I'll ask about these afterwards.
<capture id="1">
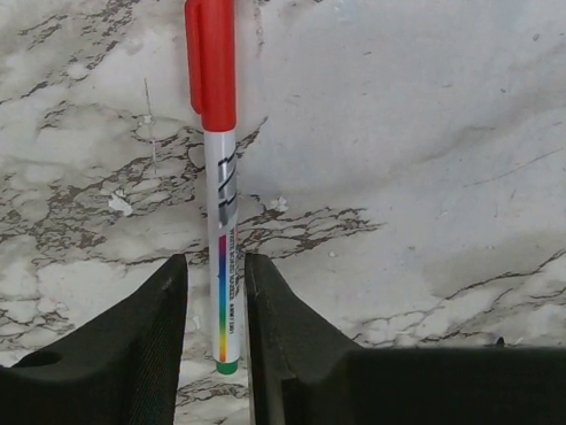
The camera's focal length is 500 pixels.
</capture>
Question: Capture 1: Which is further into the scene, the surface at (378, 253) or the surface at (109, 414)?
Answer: the surface at (378, 253)

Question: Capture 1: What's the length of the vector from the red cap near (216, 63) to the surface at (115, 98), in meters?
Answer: 0.035 m

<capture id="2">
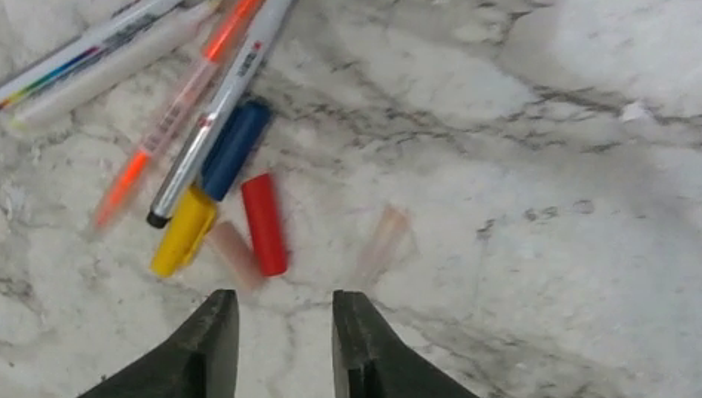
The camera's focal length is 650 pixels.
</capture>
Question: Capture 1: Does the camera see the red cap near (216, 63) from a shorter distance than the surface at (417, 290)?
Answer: yes

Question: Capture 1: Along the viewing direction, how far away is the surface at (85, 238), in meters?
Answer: 0.173 m

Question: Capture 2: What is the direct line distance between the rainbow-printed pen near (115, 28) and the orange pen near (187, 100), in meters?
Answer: 0.040 m

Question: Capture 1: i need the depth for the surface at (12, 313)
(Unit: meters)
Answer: 0.183 m

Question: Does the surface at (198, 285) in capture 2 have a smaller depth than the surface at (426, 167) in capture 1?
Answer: no

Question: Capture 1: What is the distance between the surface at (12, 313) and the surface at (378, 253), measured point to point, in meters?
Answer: 0.142 m

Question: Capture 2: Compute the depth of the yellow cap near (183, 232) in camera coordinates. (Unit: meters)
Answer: 0.265 m

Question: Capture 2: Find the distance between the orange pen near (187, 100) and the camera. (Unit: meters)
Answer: 0.253 m

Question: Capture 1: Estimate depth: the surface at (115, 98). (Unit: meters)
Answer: 0.152 m

